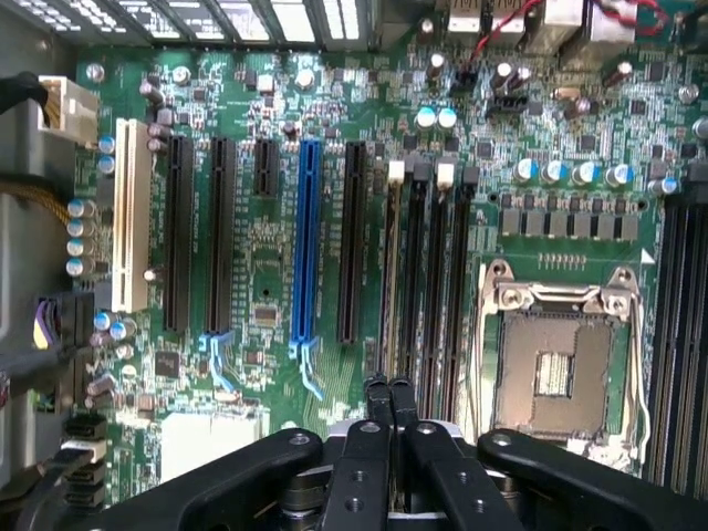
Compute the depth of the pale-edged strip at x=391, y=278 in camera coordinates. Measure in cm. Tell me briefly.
The camera is separated from the pale-edged strip at x=391, y=278 by 19.9 cm.

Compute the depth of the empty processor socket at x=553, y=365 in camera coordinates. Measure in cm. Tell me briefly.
The camera is separated from the empty processor socket at x=553, y=365 by 19.8 cm.

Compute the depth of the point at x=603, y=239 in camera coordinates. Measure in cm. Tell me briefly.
The camera is separated from the point at x=603, y=239 by 19.4 cm.

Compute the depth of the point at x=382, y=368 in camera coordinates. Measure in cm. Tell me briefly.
The camera is separated from the point at x=382, y=368 by 20.3 cm.

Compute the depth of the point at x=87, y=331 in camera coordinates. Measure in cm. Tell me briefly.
The camera is separated from the point at x=87, y=331 by 20.5 cm.

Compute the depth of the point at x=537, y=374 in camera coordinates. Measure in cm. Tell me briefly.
The camera is separated from the point at x=537, y=374 by 19.8 cm.

